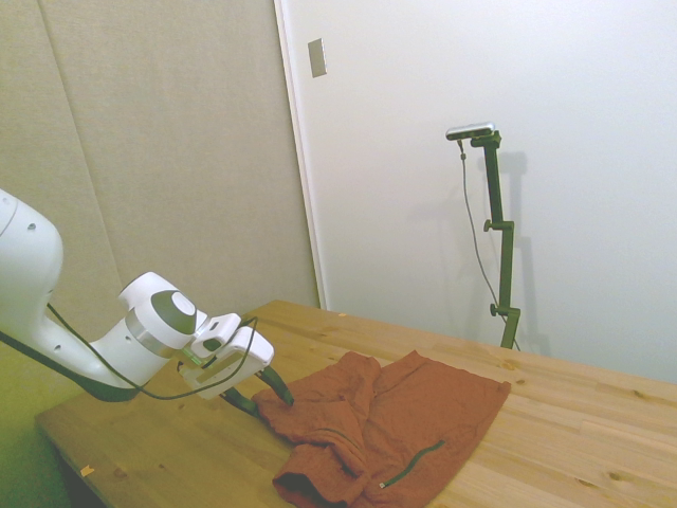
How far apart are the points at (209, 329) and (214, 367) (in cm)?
8.5
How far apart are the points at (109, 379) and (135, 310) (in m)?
0.101
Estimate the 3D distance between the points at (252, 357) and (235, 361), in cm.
3.9
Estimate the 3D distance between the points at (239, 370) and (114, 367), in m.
0.208
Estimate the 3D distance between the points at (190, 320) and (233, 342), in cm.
8.9
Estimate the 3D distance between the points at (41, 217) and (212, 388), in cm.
43.9
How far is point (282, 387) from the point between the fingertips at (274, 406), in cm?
5.8
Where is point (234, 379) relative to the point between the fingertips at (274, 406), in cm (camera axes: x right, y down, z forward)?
-6.6, -6.5, -4.3
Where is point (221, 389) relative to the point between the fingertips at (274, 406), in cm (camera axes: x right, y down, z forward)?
-9.7, -3.7, -1.4
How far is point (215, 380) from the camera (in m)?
0.769
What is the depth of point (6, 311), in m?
0.469
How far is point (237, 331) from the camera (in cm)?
71.6
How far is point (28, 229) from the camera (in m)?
0.449
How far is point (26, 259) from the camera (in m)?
0.448
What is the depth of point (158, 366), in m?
0.630
